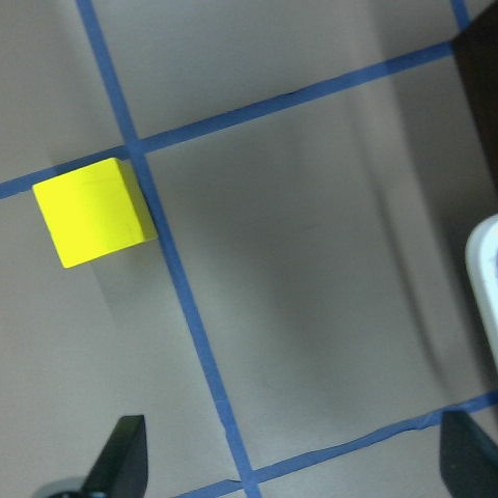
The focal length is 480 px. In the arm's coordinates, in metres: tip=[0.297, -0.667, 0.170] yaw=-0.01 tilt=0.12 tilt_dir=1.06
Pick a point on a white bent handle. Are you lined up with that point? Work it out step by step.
White bent handle: at (489, 238)
Going straight down, the gripper lands at: (259, 332)
Gap right in the picture ~ 0.079 m
Gap up in the picture ~ 0.061 m
Picture right, in the arm's axes = (cos(yaw), sin(yaw)) = (cos(-0.01), sin(-0.01)) = (1.000, -0.010)
Picture up, in the arm's axes = (-sin(yaw), cos(yaw)) = (0.010, 1.000)
Move = gap right * picture right + gap up * picture up = 0.079 * (1.000, -0.010) + 0.061 * (0.010, 1.000) = (0.080, 0.060) m
New position = tip + move = (0.297, -0.667) + (0.080, 0.060) = (0.377, -0.607) m
Distance to move = sqrt(0.080**2 + 0.060**2) = 0.100 m
Lined up (within 0.02 m)? 0.100 >= 0.02, so no
